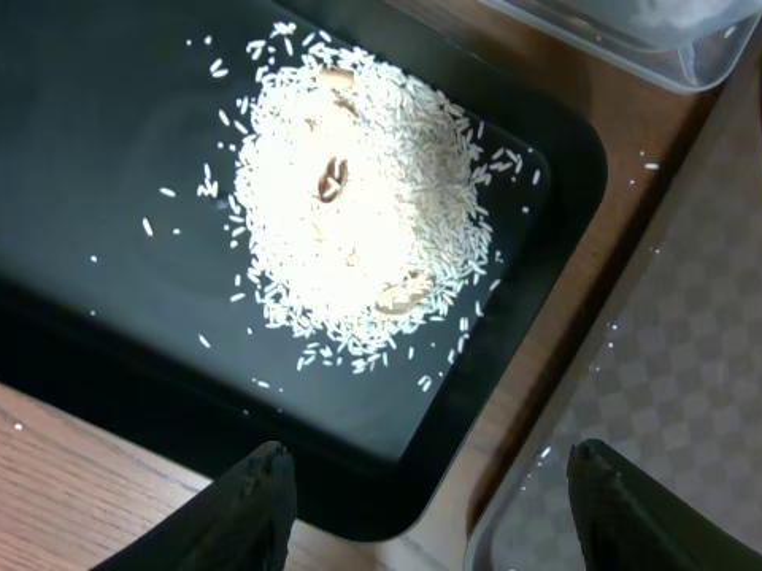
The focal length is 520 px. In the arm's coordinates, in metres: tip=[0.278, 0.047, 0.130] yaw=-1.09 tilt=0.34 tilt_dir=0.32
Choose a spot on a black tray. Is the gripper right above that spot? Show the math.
Black tray: pixel (80, 127)
Where the gripper would land: (408, 325)
Gap right in the picture: about -0.138 m
Gap up in the picture: about 0.084 m
Picture right, in the arm's axes = (cos(yaw), sin(yaw)) = (cos(-1.09), sin(-1.09)) = (0.462, -0.887)
Picture up, in the arm's axes = (-sin(yaw), cos(yaw)) = (0.887, 0.462)
Move = gap right * picture right + gap up * picture up = -0.138 * (0.462, -0.887) + 0.084 * (0.887, 0.462) = (0.011, 0.161) m
Target = tip + move = (0.278, 0.047) + (0.011, 0.161) = (0.289, 0.208) m
Length of the move = sqrt(0.011^2 + 0.161^2) = 0.161 m
Lined up (within 0.02 m)? 0.161 >= 0.02, so no
